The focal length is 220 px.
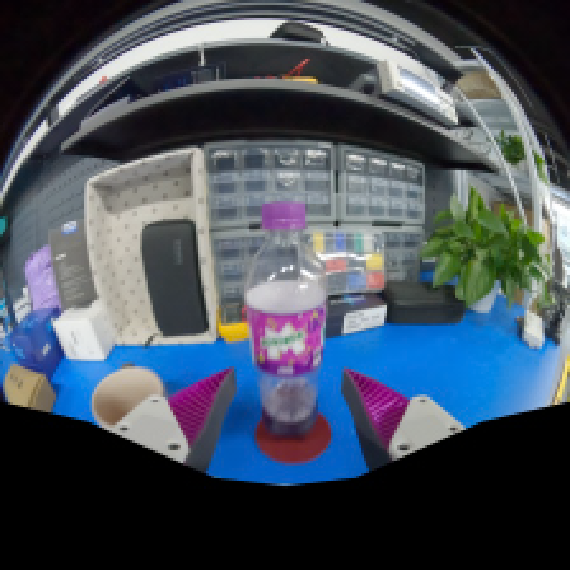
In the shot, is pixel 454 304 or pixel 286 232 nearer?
pixel 286 232

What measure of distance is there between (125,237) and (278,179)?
1.130 ft

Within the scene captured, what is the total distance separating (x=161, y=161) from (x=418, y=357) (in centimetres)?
55.2

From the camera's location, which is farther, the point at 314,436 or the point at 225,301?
the point at 225,301

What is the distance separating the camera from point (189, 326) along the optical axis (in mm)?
390

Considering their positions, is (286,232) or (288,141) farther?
(288,141)

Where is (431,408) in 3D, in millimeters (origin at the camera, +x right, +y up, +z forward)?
(71, -61, 78)

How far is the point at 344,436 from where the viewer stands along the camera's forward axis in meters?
0.207

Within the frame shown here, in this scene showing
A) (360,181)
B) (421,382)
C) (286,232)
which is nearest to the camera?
(286,232)

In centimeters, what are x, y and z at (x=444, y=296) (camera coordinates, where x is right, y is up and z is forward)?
(34.8, -2.7, 39.8)

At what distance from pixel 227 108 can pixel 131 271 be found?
384 millimetres

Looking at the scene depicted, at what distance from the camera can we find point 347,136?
527 mm

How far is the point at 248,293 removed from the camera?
14.6cm

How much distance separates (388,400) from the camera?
99mm

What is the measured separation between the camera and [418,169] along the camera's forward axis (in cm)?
46.2

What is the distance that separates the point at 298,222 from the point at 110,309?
1.460 ft

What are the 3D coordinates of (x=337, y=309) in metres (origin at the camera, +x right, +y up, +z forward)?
(0.097, -0.047, 0.414)

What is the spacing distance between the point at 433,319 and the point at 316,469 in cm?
39.4

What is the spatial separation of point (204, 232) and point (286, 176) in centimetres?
20.8

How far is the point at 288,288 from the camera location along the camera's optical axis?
13.2cm

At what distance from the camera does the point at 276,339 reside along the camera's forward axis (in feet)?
0.463

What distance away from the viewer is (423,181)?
0.478m

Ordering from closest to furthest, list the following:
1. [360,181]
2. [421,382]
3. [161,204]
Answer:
[421,382], [161,204], [360,181]
